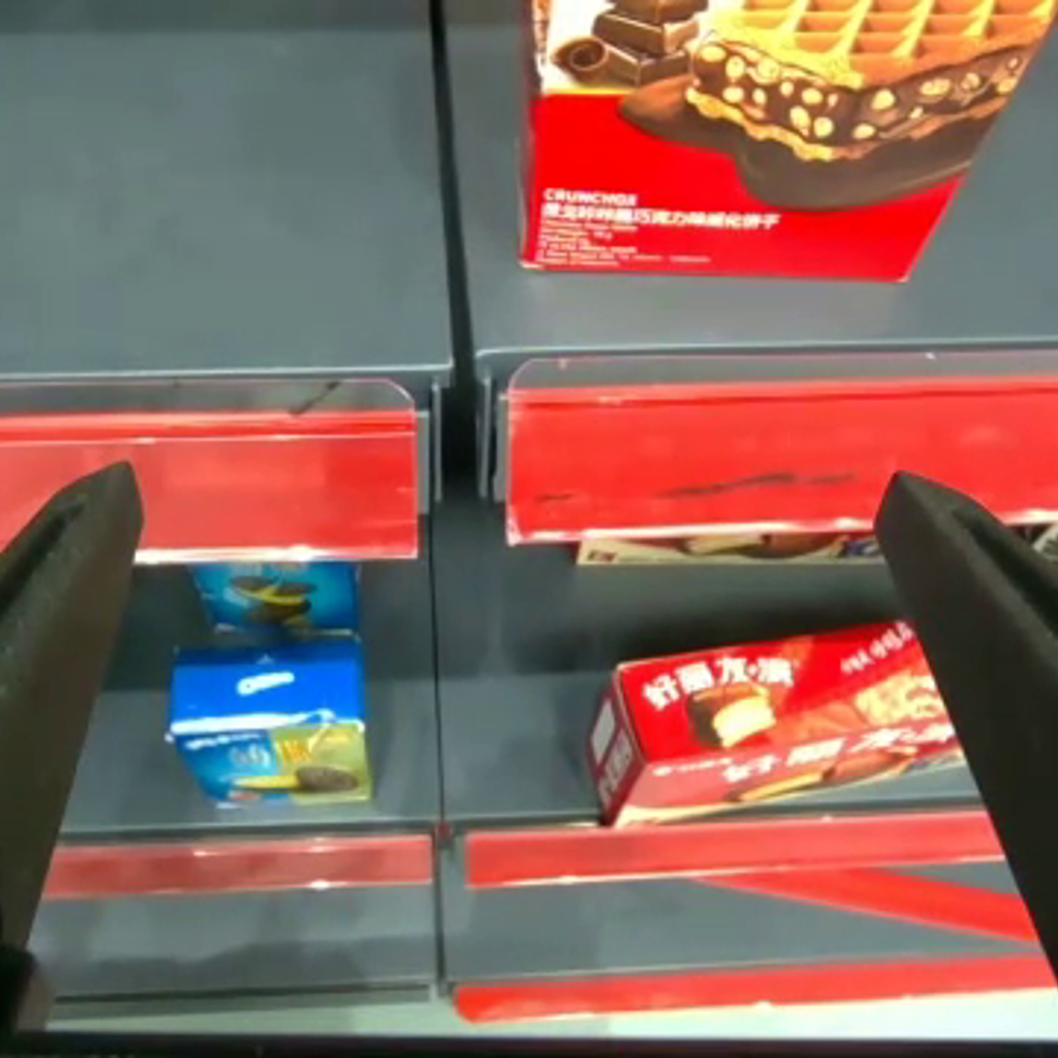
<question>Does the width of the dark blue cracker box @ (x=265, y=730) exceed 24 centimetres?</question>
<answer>no</answer>
